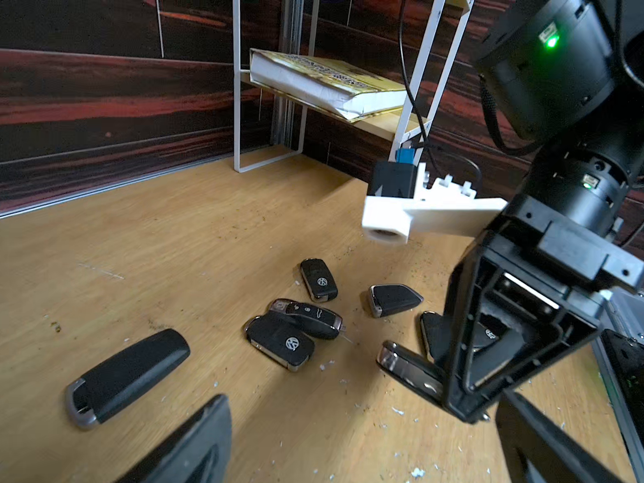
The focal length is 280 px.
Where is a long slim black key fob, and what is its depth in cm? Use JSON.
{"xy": [127, 378], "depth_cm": 20.7}
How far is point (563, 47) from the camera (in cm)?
12.7
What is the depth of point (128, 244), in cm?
33.0
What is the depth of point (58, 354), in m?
0.223
